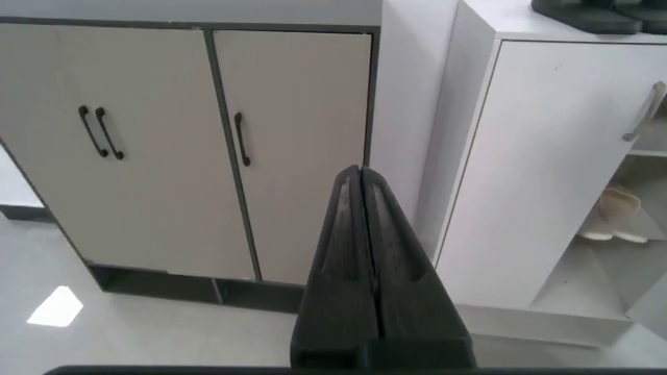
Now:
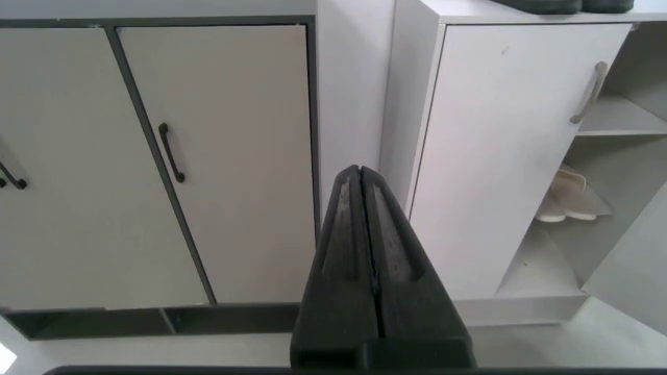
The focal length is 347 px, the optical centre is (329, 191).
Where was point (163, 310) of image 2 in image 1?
[214, 280]
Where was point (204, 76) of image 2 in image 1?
[279, 74]
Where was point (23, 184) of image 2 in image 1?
[121, 155]
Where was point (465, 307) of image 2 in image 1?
[493, 316]
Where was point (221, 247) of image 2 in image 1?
[273, 228]
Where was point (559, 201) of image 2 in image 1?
[608, 220]
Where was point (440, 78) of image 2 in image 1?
[491, 89]
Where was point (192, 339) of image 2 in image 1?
[236, 310]
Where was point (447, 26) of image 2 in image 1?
[502, 41]
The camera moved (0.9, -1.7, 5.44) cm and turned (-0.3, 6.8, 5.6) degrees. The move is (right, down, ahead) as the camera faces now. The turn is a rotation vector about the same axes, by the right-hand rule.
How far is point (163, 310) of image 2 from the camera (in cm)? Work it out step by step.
In image 1: (214, 280)
Lens distortion: small
Without the rotation = (214, 280) rotated by (0.3, -6.8, -5.6) degrees = (176, 296)
Disparity in y = 296 - 310 = -14 px
Pixels from centre = 296 - 191 = 105 px
Depth = (focal length * move down - pixels from centre * move ahead) / disparity = (347 * (-1.7) - 105 * 5.44) / (-14) = (-589.9 - 571.2) / (-14) = -1161.1 / (-14) = 82.9 cm
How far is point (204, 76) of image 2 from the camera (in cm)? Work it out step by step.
In image 1: (279, 74)
Lens distortion: small
Without the rotation = (279, 74) rotated by (0.3, -6.8, -5.6) degrees = (224, 76)
Disparity in x = 224 - 204 = 20 px
Pixels from centre = 224 - 329 = -105 px
Depth = (focal length * move right - pixels from centre * move ahead) / disparity = (347 * 0.9 - (-105) * 5.44) / 20 = (312.3 - (-571.2)) / 20 = 883.5 / 20 = 44.2 cm
